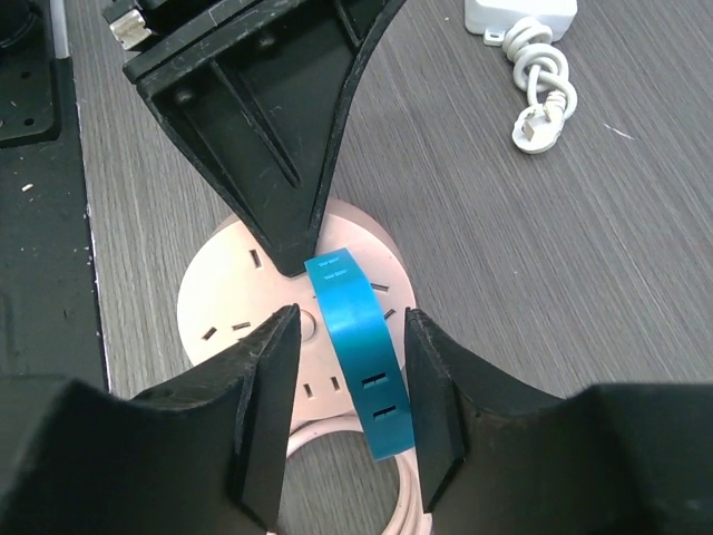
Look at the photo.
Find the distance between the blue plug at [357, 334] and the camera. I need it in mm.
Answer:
roughly 125 mm
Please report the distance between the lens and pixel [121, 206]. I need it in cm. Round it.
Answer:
roughly 28 cm
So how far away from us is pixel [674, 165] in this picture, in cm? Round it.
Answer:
roughly 31 cm
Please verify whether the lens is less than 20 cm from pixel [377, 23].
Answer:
yes
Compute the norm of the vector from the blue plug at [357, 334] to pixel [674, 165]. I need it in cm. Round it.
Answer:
roughly 31 cm
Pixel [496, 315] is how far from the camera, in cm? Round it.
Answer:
roughly 27 cm
